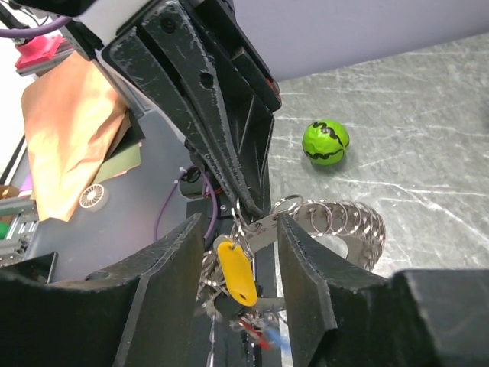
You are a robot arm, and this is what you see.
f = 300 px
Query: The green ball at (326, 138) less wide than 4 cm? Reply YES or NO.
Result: NO.
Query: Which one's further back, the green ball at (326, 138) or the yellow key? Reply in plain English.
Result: Of the green ball at (326, 138) and the yellow key, the camera is farther from the green ball.
